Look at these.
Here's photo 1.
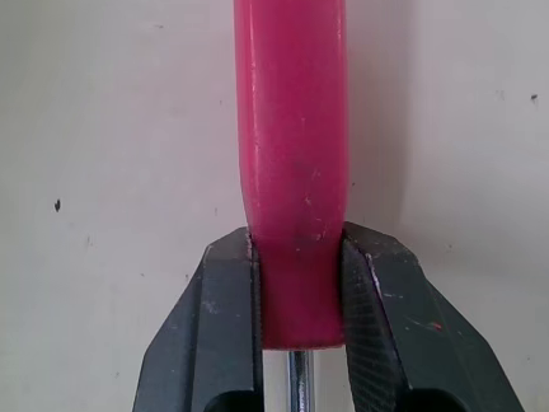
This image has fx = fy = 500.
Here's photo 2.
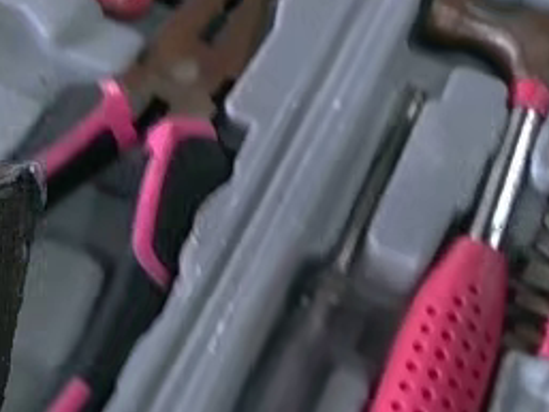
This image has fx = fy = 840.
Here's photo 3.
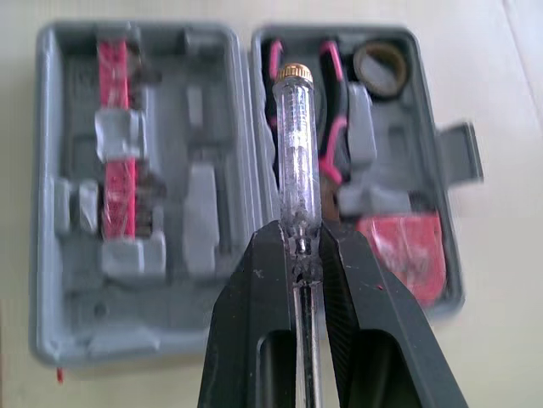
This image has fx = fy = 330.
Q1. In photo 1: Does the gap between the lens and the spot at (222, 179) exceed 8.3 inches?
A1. no

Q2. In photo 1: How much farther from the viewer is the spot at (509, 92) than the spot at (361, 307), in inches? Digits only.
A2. 1.0

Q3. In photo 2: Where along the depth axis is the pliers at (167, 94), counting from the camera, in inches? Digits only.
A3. 8.6

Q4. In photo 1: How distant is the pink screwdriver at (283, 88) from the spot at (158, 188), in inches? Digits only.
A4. 1.7

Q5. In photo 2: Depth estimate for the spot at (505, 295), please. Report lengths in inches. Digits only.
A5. 8.1

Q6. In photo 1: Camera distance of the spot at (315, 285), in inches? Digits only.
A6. 3.5

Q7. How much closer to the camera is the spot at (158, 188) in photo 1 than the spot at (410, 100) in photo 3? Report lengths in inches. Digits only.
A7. 4.9

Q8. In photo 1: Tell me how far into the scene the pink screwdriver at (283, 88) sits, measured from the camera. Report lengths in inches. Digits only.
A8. 3.4

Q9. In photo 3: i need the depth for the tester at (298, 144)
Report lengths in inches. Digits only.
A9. 3.9

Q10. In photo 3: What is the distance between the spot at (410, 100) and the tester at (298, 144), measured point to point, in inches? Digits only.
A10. 6.9

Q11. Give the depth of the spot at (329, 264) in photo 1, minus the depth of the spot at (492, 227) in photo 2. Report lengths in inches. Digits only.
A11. -4.8

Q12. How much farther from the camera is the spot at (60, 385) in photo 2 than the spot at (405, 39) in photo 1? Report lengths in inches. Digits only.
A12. 3.1

